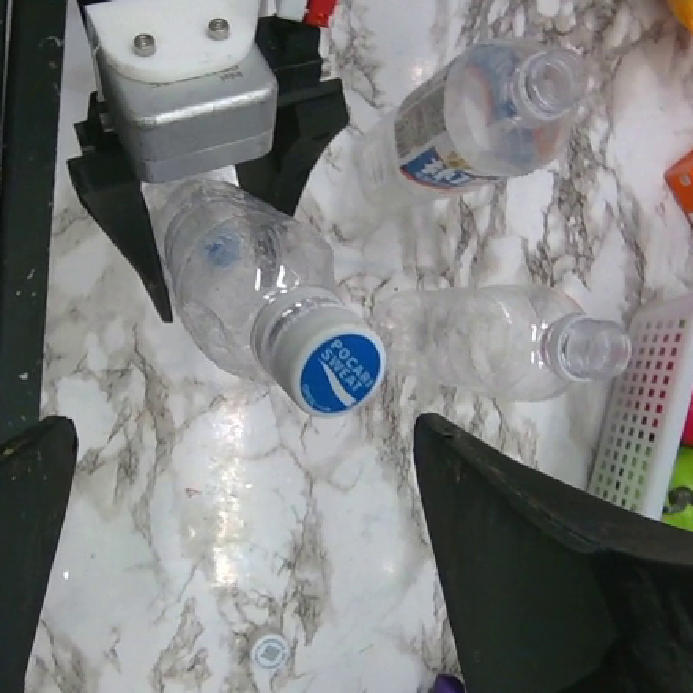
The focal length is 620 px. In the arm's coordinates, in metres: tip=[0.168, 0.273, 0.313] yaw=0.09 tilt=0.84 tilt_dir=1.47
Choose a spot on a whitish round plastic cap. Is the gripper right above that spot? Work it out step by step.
Whitish round plastic cap: pixel (271, 651)
Spot straight below the gripper: (172, 355)
Error right in the image ≈ 0.068 m
Error up in the image ≈ -0.222 m
Image right, in the arm's axes = (cos(yaw), sin(yaw)) = (cos(0.09), sin(0.09)) = (0.996, 0.090)
Image up, in the arm's axes = (-sin(yaw), cos(yaw)) = (-0.090, 0.996)
Move = error right × image right + error up × image up = 0.068 × (0.996, 0.090) + (-0.222) × (-0.090, 0.996) = (0.088, -0.215) m
Target = tip + move = (0.168, 0.273) + (0.088, -0.215) = (0.256, 0.058) m
Distance to move = √(0.088² + (-0.215)²) = 0.232 m
Lined up (within 0.02 m)? 0.232 ≥ 0.02, so no
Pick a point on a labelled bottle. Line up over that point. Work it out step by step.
Labelled bottle: pixel (489, 122)
Spot straight below the gripper: (172, 355)
Error right in the image ≈ 0.147 m
Error up in the image ≈ 0.122 m
Image right, in the arm's axes = (cos(yaw), sin(yaw)) = (cos(0.09), sin(0.09)) = (0.996, 0.090)
Image up, in the arm's axes = (-sin(yaw), cos(yaw)) = (-0.090, 0.996)
Move = error right × image right + error up × image up = 0.147 × (0.996, 0.090) + 0.122 × (-0.090, 0.996) = (0.135, 0.135) m
Target = tip + move = (0.168, 0.273) + (0.135, 0.135) = (0.303, 0.408) m
Distance to move = √(0.135² + 0.135²) = 0.191 m
Lined up already (within 0.02 m)? 0.191 ≥ 0.02, so no
